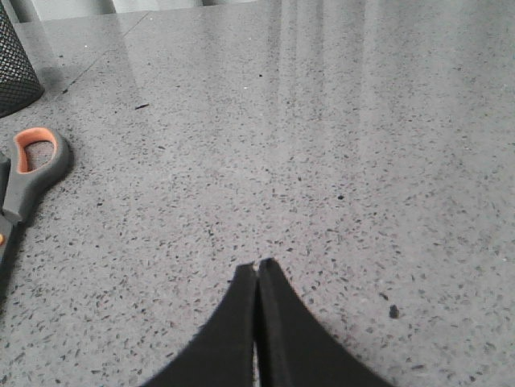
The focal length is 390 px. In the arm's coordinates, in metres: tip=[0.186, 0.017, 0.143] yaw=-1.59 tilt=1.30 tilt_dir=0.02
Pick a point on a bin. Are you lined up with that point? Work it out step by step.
Bin: at (14, 72)
Spot straight below the gripper: (280, 364)
Error right in the image: about -0.205 m
Error up in the image: about 0.256 m
Image right, in the arm's axes = (cos(yaw), sin(yaw)) = (cos(-1.59), sin(-1.59)) = (-0.019, -1.000)
Image up, in the arm's axes = (-sin(yaw), cos(yaw)) = (1.000, -0.019)
Move = error right * image right + error up * image up = -0.205 * (-0.019, -1.000) + 0.256 * (1.000, -0.019) = (0.260, 0.200) m
Target = tip + move = (0.186, 0.017) + (0.260, 0.200) = (0.446, 0.217) m
Length of the move = sqrt(0.260^2 + 0.200^2) = 0.328 m
Lined up (within 0.02 m)? 0.328 >= 0.02, so no
